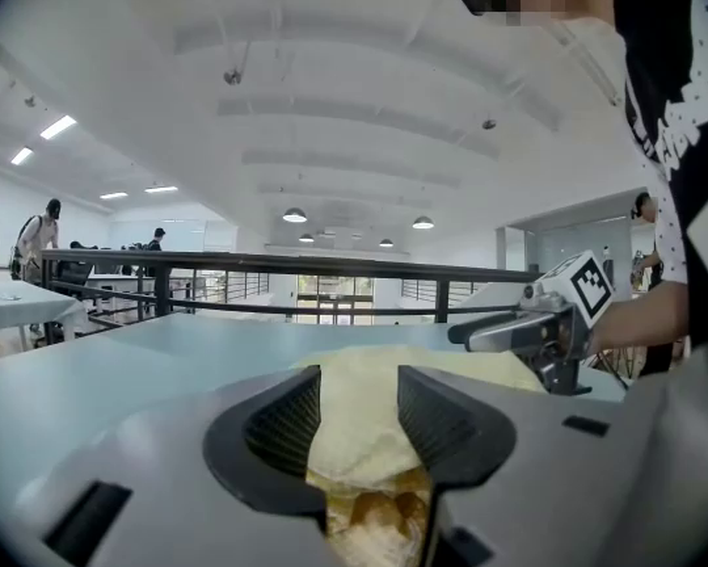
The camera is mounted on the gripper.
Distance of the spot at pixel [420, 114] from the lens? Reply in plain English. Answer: Relative to the camera, the spot at pixel [420, 114] sits at a depth of 268.0cm.
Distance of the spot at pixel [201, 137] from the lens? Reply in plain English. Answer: Relative to the camera, the spot at pixel [201, 137] sits at a depth of 235.6cm.
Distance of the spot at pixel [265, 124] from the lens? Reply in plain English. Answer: Relative to the camera, the spot at pixel [265, 124] sits at a depth of 291.6cm.
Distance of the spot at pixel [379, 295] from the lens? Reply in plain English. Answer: Relative to the camera, the spot at pixel [379, 295] sits at a depth of 740.9cm.
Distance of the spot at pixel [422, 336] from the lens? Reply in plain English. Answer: Relative to the camera, the spot at pixel [422, 336] sits at a depth of 72.9cm.
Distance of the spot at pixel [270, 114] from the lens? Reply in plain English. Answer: Relative to the camera, the spot at pixel [270, 114] sits at a depth of 268.9cm.
